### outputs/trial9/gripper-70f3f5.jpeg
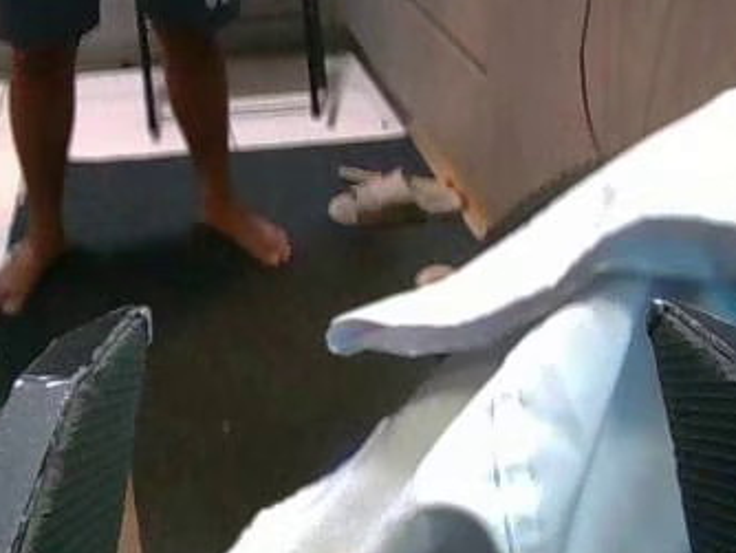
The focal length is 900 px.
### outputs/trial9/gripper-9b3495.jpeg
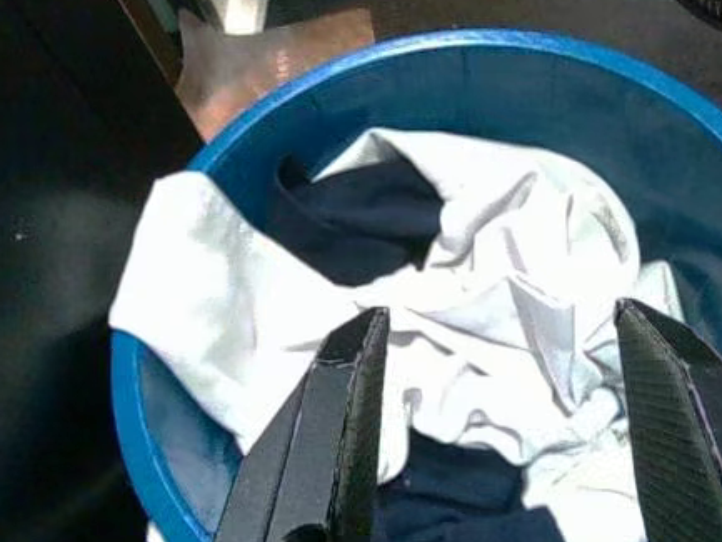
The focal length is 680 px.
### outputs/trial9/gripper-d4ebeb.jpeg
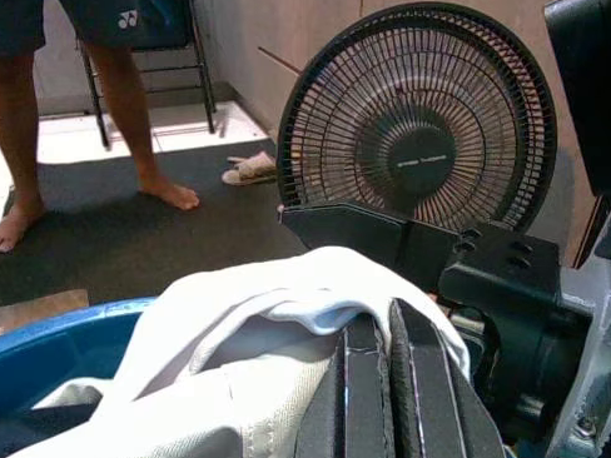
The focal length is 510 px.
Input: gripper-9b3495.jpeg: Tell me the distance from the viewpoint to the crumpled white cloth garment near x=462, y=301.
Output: Looking through the camera, the crumpled white cloth garment near x=462, y=301 is about 375 millimeters away.
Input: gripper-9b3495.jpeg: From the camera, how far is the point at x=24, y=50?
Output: The camera sees the point at x=24, y=50 at a depth of 334 millimeters.
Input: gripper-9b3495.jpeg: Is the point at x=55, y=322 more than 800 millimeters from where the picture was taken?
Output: no
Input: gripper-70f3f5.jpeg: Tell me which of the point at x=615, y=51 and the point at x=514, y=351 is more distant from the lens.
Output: When the point at x=615, y=51 and the point at x=514, y=351 are compared by camera distance, the farther is the point at x=615, y=51.
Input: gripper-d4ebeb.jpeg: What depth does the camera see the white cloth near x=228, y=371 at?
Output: The camera depth at the white cloth near x=228, y=371 is 100 millimeters.
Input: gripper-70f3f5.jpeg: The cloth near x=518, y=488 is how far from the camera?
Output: The cloth near x=518, y=488 lies at roughly 143 millimeters from the camera.
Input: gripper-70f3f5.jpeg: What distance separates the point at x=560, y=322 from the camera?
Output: The distance from the camera to the point at x=560, y=322 is 154 millimeters.
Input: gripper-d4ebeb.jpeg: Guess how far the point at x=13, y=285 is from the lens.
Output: The point at x=13, y=285 lies at roughly 1115 millimeters from the camera.
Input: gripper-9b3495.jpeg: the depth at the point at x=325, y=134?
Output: Relative to the camera, the point at x=325, y=134 sits at a depth of 390 millimeters.
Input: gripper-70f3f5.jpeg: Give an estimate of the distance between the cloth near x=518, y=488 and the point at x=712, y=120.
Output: A string stretched from the cloth near x=518, y=488 to the point at x=712, y=120 would measure 94 millimeters.
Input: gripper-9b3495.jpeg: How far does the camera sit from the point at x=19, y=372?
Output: The range from the camera to the point at x=19, y=372 is 290 millimeters.
